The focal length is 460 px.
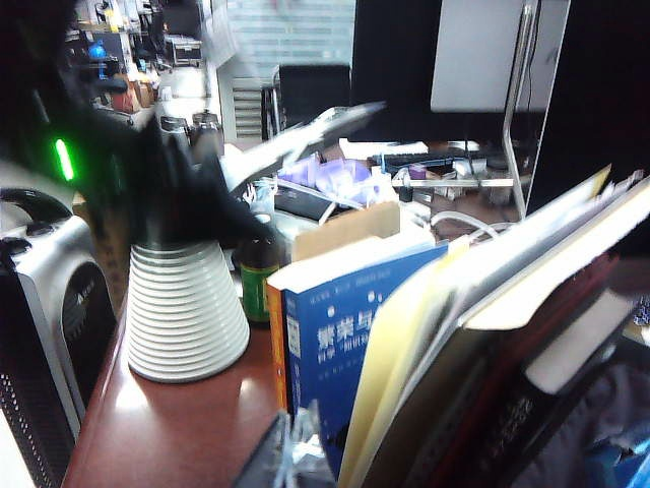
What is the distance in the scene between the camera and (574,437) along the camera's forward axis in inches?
13.06

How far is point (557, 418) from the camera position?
0.328 metres

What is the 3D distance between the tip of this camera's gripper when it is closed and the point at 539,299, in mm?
143

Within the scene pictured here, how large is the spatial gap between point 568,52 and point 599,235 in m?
0.354

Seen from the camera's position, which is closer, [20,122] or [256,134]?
[20,122]

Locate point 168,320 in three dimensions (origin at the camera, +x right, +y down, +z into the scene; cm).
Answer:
(-20.3, 9.7, 57.8)

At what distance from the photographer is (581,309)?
34.4 cm

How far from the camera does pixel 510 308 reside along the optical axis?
8.05 inches

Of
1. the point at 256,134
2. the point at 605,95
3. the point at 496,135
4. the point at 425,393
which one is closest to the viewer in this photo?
the point at 425,393

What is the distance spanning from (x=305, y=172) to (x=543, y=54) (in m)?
0.603

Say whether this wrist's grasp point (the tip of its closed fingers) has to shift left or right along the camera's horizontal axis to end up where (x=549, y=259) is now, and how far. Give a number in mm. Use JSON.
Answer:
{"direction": "right", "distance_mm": 124}

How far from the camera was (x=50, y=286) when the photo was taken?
1.808 ft

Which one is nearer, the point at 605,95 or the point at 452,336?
the point at 452,336

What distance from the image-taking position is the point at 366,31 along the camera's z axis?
98.9 cm

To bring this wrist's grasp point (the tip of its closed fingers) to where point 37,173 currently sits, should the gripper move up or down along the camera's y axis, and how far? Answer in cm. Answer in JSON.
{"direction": "up", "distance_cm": 7.3}

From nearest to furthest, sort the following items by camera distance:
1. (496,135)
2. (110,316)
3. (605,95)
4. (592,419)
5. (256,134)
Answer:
(592,419)
(605,95)
(110,316)
(496,135)
(256,134)

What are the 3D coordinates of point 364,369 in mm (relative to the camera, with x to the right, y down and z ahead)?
(22, 82, 300)

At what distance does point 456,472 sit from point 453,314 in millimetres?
186

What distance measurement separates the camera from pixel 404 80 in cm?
103.4

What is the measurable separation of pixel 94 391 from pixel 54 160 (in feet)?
1.475

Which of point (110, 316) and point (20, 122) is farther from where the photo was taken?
point (110, 316)

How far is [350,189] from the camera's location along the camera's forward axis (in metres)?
1.050

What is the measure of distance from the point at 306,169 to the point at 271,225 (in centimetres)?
86.5

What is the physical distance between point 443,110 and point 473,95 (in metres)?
0.075

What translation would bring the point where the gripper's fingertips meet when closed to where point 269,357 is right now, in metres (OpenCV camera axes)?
(-0.078, 0.125, 0.557)

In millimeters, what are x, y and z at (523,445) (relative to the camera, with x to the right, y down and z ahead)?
(127, 134, 306)

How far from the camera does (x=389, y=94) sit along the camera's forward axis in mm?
1047
